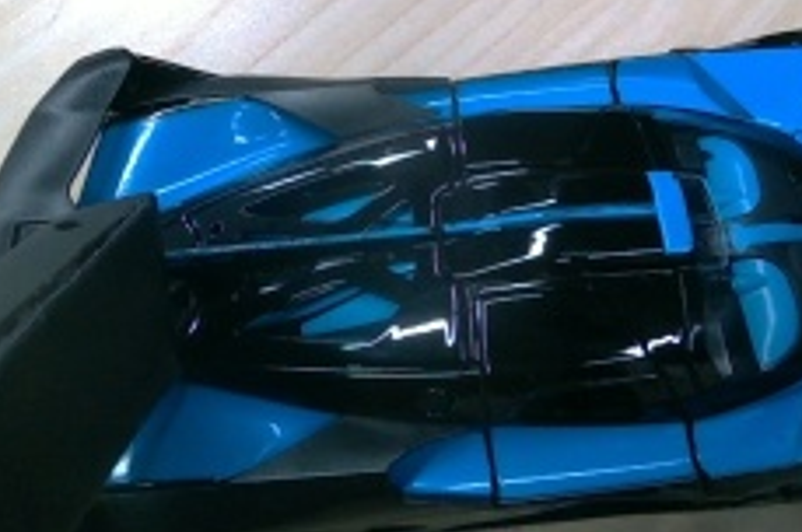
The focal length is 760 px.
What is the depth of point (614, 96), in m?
0.110
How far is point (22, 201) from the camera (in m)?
0.089
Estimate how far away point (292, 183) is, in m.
0.091
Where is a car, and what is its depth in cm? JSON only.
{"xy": [516, 271], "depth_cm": 8.5}
